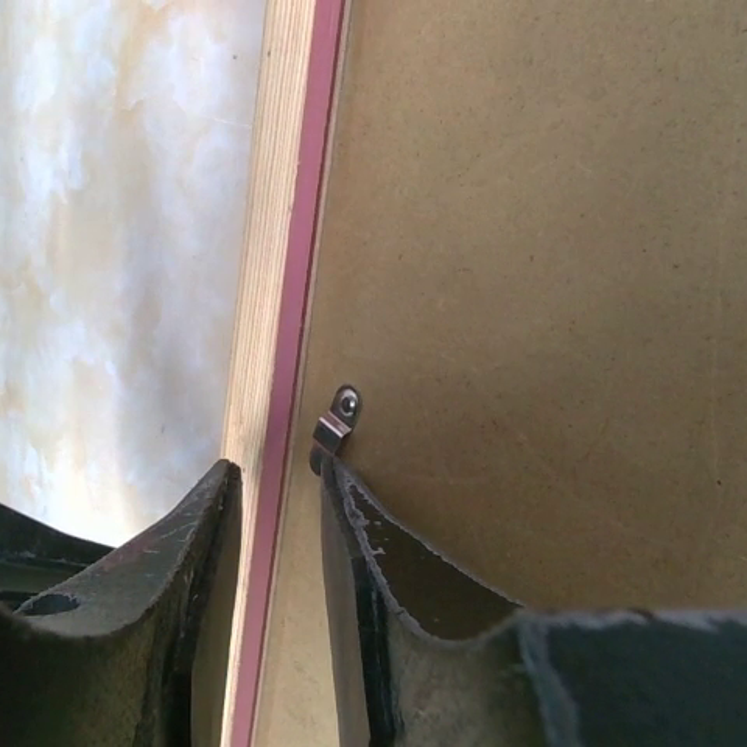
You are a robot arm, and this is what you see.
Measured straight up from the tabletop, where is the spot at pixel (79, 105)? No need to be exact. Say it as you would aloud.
zero centimetres
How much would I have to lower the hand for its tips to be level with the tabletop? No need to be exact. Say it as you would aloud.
two centimetres
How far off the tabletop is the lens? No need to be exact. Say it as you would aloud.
twelve centimetres
